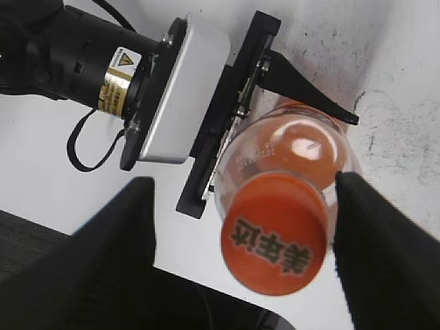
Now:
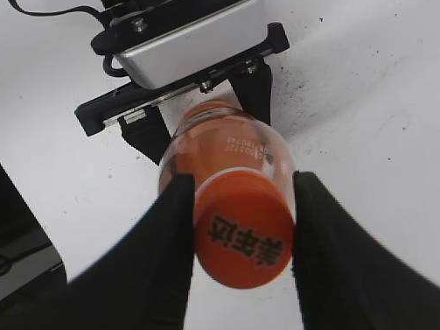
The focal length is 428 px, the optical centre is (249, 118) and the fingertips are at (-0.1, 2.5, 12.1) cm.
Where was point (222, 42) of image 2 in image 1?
[199, 83]
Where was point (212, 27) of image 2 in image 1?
[180, 80]
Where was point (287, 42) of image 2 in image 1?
[275, 19]
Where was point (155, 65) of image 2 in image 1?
[167, 144]
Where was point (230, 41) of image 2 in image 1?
[205, 75]
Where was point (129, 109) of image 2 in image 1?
[210, 175]
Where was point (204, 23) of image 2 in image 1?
[172, 83]
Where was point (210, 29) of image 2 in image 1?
[180, 82]
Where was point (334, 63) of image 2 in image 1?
out of view
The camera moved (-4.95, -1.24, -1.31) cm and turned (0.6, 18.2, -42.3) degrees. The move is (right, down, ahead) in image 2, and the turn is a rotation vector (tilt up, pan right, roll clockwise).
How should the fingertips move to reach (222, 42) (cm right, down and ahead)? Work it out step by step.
In image 1: (199, 83)
Lens distortion: small
Corrected for the turn = (199, 83) rotated by (-0.6, -18.2, 42.3) degrees = (104, 8)
Shift in x = 104 - 222 = -118 px
Pixels from centre = 104 - 249 = -145 px
Depth = (focal length * move right - pixels from centre * move ahead) / shift = (428 * (-4.95) - (-145) * (-1.31)) / (-118) = (-2118.6 - 189.95) / (-118) = -2308.55 / (-118) = 19.6 cm
Right of the camera = (x - centre x) * depth / focal length = (222 - 249) * 19.6 / 428 = -1.2 cm
Down from the camera = (y - centre y) * depth / focal length = (42 - 118) * 19.6 / 428 = -3.5 cm
Offset = (right, down, depth) - fingertips = (-1.2, -3.5, 19.6) - (-0.1, 2.5, 12.1) = (-1.1, -6.0, 7.5) cm
Between the fingers? no
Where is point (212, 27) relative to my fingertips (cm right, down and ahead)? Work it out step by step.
In image 1: (180, 80)
Lens distortion: small
Corrected for the turn = (180, 80) rotated by (-0.6, -18.2, 42.3) degrees = (90, -10)
Shift in x = 90 - 212 = -122 px
Pixels from centre = 90 - 249 = -159 px
Depth = (focal length * move right - pixels from centre * move ahead) / shift = (428 * (-4.95) - (-159) * (-1.31)) / (-122) = (-2118.6 - 208.29) / (-122) = -2326.89 / (-122) = 19.1 cm
Right of the camera = (x - centre x) * depth / focal length = (212 - 249) * 19.1 / 428 = -1.7 cm
Down from the camera = (y - centre y) * depth / focal length = (27 - 118) * 19.1 / 428 = -4.1 cm
Offset = (right, down, depth) - fingertips = (-1.7, -4.1, 19.1) - (-0.1, 2.5, 12.1) = (-1.6, -6.6, 7.0) cm
Between the fingers? no
